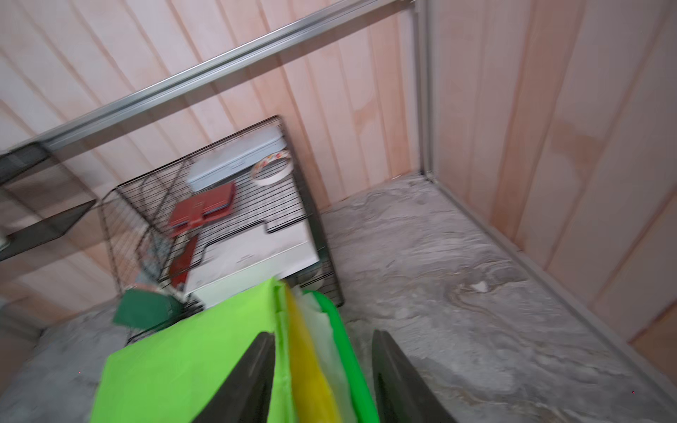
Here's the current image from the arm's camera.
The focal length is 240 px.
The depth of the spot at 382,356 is 9 centimeters.
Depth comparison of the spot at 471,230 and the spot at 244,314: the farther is the spot at 471,230.
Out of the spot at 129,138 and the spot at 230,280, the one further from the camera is the spot at 129,138.
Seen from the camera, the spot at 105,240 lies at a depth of 60 centimeters.
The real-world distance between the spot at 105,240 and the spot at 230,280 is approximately 52 centimeters.
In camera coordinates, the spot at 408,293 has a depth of 42 centimeters.
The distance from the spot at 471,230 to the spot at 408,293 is 18 centimeters.
